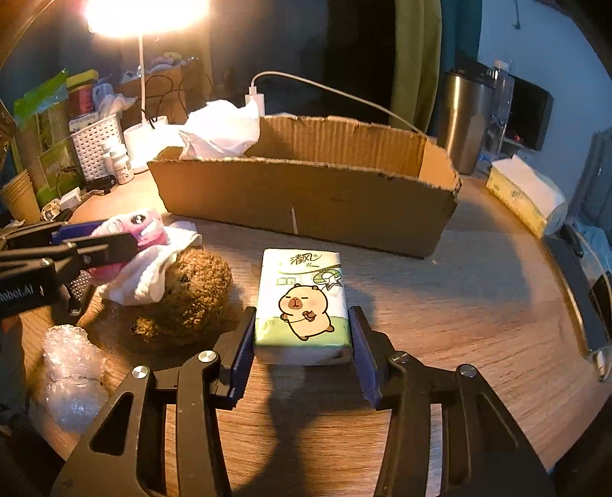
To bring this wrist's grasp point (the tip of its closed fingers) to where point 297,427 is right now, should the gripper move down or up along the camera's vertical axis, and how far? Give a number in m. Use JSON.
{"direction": "down", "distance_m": 0.053}

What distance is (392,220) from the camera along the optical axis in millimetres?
151

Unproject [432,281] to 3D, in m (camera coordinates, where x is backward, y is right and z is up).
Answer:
(-0.157, 0.098, -0.024)

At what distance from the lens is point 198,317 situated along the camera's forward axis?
11.1 centimetres

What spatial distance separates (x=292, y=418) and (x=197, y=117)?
0.861 feet

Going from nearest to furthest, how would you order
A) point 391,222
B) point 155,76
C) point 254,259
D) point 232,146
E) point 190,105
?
1. point 391,222
2. point 254,259
3. point 232,146
4. point 155,76
5. point 190,105

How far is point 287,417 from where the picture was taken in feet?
0.32

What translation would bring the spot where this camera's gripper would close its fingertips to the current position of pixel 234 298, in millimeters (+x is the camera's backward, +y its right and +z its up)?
(-23, -47, 4)

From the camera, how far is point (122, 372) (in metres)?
0.10

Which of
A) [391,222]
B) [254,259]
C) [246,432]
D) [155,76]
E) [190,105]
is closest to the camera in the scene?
[246,432]

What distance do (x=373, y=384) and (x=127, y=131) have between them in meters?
0.50

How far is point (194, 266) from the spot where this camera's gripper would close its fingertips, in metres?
0.07

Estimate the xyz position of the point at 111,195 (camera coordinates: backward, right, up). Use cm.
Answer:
(-27.1, -29.9, 8.4)

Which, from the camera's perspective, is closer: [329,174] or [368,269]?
[329,174]

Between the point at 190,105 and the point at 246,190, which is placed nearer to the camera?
the point at 246,190

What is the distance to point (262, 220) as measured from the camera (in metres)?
0.19

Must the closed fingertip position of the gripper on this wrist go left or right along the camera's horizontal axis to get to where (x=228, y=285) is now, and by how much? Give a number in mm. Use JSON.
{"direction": "left", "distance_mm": 45}

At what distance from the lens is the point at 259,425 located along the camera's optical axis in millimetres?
94

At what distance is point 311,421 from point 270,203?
0.476 feet

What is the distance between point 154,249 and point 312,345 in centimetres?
10.7

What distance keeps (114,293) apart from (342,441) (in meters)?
0.17

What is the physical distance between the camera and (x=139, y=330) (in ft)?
0.36

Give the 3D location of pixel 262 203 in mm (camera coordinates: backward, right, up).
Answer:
(-173, -30, 35)

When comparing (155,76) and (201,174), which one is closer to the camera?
(201,174)

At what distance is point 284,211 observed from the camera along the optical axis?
174mm

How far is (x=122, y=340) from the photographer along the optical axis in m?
0.12

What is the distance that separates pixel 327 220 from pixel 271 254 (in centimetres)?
5.2
